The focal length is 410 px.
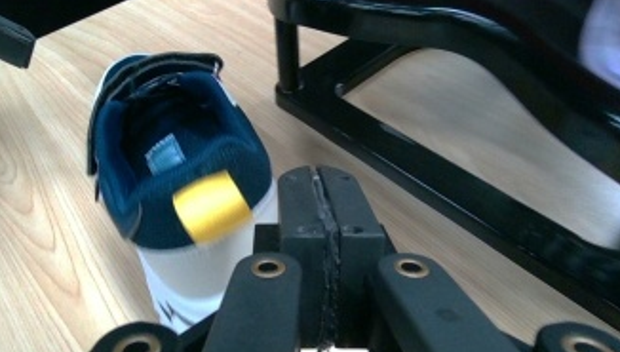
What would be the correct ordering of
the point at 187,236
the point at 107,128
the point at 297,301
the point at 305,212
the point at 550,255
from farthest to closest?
the point at 550,255 > the point at 107,128 > the point at 187,236 > the point at 305,212 > the point at 297,301

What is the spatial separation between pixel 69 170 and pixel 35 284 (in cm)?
8.8

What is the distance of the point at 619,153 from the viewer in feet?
0.47

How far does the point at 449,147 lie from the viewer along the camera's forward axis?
0.930 ft

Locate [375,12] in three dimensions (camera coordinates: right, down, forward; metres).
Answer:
(0.030, -0.076, 0.195)

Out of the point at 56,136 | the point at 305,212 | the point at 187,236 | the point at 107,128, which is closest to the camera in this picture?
the point at 305,212

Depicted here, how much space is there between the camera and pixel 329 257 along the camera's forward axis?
7.9cm

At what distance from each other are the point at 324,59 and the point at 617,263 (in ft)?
0.75

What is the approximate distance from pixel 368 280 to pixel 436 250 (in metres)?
0.17

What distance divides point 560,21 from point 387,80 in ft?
0.54

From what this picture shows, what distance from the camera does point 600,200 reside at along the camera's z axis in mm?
252

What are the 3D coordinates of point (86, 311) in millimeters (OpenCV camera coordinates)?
(-120, 73, 212)

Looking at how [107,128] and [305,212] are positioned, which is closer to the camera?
[305,212]

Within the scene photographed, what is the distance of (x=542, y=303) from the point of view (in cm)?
21.3

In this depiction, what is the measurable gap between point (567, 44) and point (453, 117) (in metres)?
0.14

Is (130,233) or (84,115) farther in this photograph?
(84,115)

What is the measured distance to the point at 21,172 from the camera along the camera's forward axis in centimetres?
27.9

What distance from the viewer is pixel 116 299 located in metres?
0.22

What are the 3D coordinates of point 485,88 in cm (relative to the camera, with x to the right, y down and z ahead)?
(13.1, -6.6, 32.0)

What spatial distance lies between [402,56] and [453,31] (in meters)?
0.17

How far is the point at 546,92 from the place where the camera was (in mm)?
160

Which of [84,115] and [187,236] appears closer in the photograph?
[187,236]

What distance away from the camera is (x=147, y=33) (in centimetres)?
39.4
